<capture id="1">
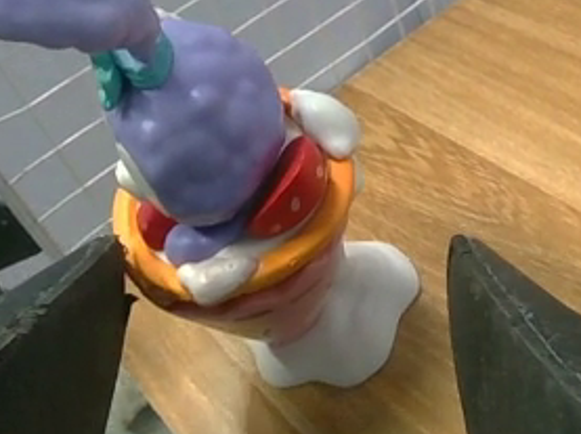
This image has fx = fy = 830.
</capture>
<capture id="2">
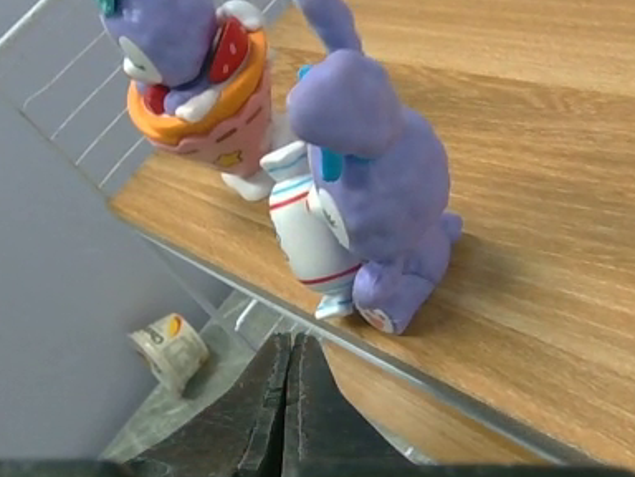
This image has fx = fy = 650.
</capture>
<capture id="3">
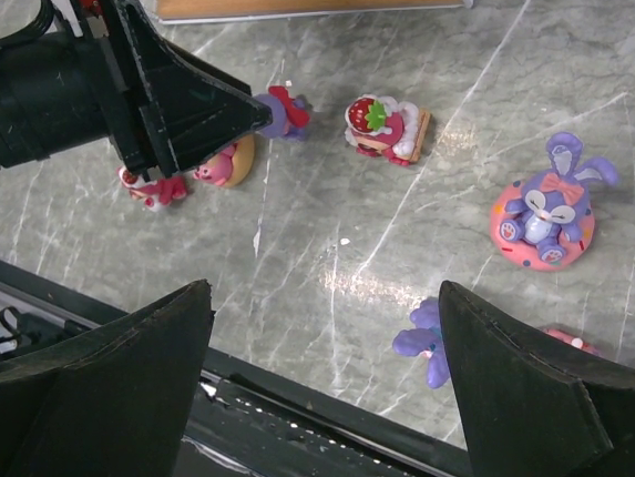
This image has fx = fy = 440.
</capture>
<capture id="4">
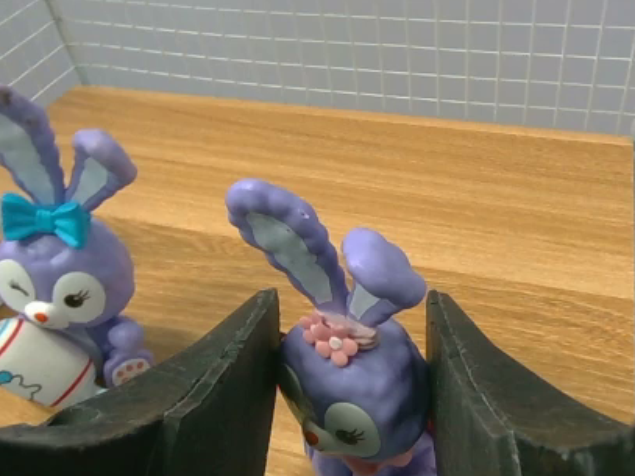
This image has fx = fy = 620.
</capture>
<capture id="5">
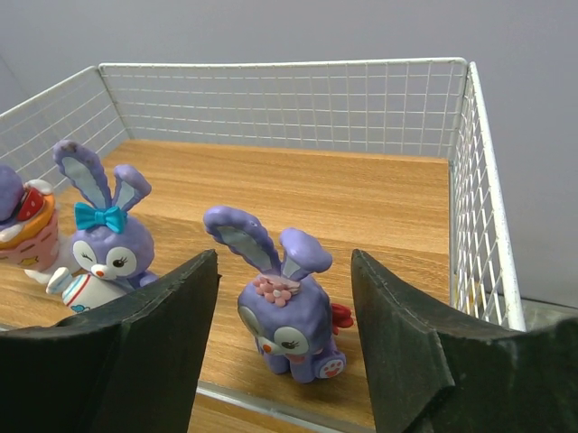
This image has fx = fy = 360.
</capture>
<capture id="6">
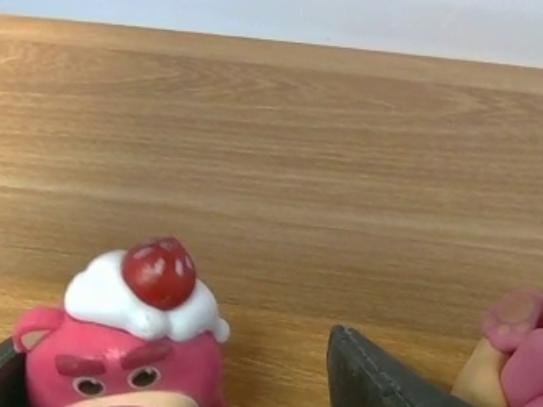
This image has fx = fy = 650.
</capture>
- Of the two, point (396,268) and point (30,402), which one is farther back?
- Probably point (396,268).
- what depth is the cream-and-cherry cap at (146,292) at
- That's 117 millimetres.
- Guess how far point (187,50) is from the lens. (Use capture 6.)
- Estimated at 252 millimetres.
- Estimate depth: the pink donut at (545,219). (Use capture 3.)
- Maybe 252 millimetres.
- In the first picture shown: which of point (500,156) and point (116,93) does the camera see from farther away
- Point (500,156) is farther.
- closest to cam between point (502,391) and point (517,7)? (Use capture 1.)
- Point (502,391) is in front.
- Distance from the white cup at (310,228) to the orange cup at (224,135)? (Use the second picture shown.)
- Somewhere around 52 millimetres.
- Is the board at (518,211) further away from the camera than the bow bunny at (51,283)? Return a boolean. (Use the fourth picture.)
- True
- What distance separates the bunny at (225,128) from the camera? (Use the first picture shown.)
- It's about 105 millimetres away.
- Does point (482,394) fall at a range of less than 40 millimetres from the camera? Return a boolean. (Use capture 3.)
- False
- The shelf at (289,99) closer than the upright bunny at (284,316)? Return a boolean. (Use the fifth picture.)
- False
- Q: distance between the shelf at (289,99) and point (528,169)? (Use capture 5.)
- About 341 millimetres, straight-line.
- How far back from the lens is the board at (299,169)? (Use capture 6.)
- 213 millimetres from the camera.
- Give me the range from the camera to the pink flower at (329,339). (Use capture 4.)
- It's roughly 122 millimetres from the lens.
